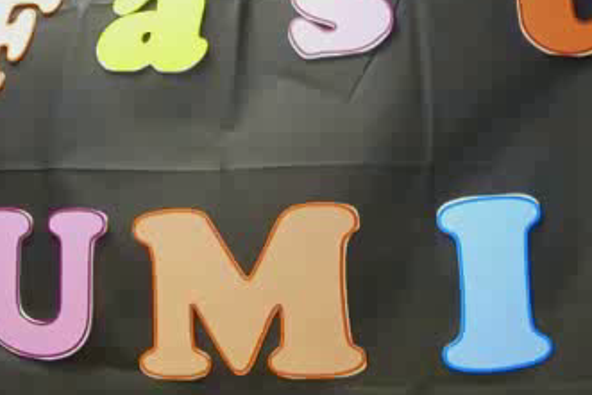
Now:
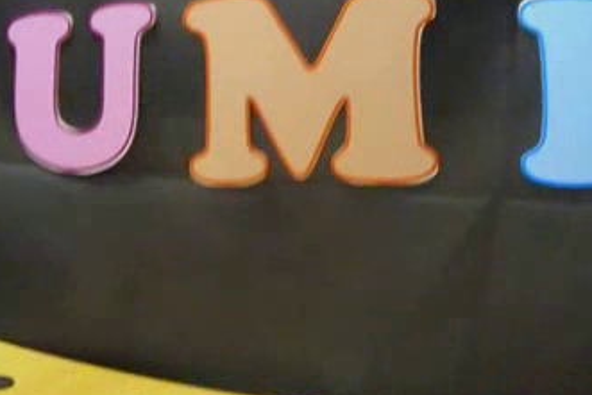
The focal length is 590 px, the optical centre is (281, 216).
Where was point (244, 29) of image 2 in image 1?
[186, 243]
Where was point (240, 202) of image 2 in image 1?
[187, 391]
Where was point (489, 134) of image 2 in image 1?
[412, 331]
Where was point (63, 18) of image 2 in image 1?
[24, 217]
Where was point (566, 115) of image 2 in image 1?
[483, 309]
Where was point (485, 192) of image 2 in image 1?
[410, 380]
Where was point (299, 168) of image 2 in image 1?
[239, 366]
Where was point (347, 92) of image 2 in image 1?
[280, 300]
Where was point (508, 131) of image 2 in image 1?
[430, 326]
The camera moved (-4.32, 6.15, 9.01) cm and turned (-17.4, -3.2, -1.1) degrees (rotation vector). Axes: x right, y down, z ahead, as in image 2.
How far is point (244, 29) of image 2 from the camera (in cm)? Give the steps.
In image 1: (186, 243)
Lens distortion: too large to triangulate
Estimated depth ~ 82.3 cm
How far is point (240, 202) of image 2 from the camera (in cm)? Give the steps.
In image 1: (187, 391)
Lens distortion: too large to triangulate
Estimated depth ~ 84.5 cm
